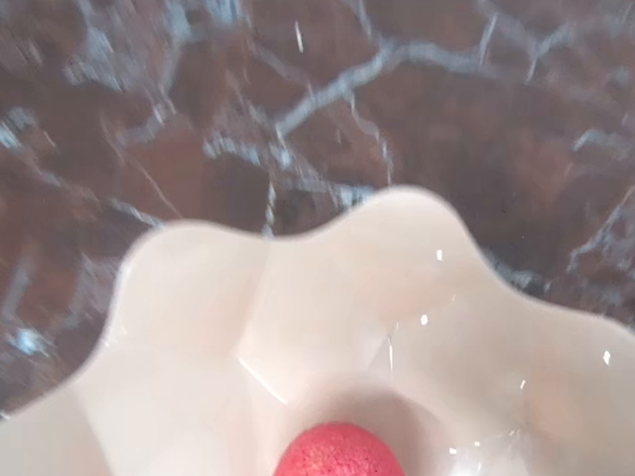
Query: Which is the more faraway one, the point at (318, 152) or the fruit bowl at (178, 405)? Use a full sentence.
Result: Given the point at (318, 152) and the fruit bowl at (178, 405), the farther one from the lens is the point at (318, 152).
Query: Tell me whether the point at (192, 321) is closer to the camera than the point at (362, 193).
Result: Yes.
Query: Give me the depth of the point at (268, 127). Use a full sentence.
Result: From the lens, the point at (268, 127) is about 301 millimeters away.
